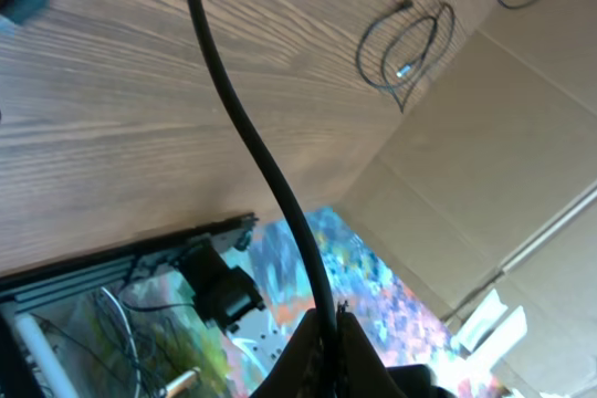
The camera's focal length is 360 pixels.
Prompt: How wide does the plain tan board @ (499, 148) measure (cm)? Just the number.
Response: 40

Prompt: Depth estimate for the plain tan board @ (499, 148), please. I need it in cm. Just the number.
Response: 83

